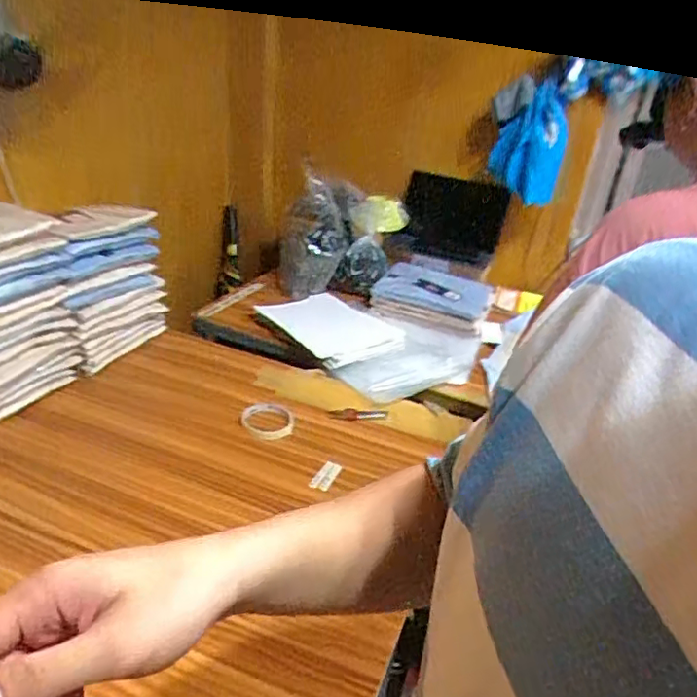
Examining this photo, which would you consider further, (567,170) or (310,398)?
(567,170)

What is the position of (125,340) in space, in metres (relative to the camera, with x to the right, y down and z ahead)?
(-0.414, -0.015, 1.089)

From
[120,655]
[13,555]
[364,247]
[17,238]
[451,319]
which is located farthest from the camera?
[364,247]

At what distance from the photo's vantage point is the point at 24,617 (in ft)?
0.892

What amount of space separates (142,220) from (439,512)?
889mm

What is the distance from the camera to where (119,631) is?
0.273m

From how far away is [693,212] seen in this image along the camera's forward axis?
64.9 cm

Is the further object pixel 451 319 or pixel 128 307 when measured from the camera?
pixel 451 319

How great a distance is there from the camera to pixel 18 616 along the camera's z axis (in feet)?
0.890

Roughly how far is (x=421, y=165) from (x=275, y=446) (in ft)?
2.872

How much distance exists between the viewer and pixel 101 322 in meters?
1.032

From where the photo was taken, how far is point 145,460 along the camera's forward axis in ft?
2.800

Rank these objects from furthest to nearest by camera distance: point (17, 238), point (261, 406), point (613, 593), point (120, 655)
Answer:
point (261, 406), point (17, 238), point (120, 655), point (613, 593)

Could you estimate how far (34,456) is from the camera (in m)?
0.832

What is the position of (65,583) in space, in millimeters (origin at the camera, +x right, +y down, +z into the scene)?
(-135, 112, 280)

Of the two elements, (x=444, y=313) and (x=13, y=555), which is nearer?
(x=13, y=555)

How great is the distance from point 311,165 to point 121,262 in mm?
484

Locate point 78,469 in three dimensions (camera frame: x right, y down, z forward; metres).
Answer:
(-0.372, 0.167, 0.809)

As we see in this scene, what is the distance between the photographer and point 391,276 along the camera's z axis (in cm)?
143.3

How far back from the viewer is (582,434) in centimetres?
25.0

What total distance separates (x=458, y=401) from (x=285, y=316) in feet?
1.488

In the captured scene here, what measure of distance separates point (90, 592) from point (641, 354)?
273mm

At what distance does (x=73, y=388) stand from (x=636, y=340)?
93.5 centimetres
